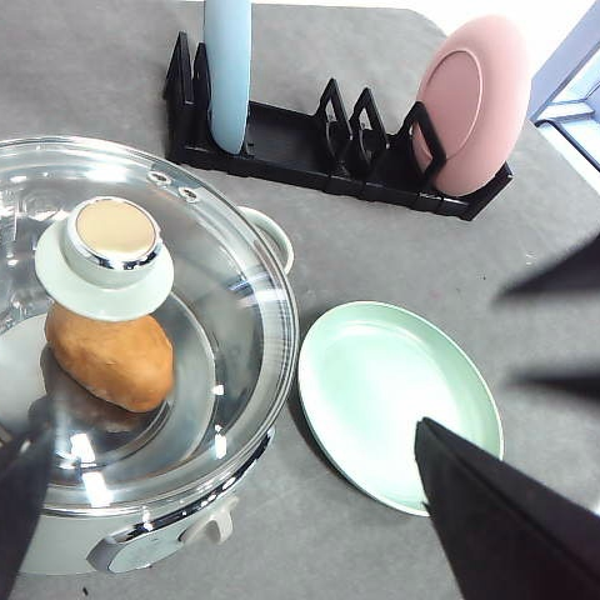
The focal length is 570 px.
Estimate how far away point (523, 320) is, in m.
0.67
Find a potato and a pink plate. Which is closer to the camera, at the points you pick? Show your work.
Potato: pixel (121, 361), depth ≈ 34.8 cm
Pink plate: pixel (474, 84), depth ≈ 62.5 cm
Compare the depths: 34.8 < 62.5
Closer to the camera: potato
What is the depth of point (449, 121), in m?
0.67
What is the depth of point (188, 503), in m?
0.29
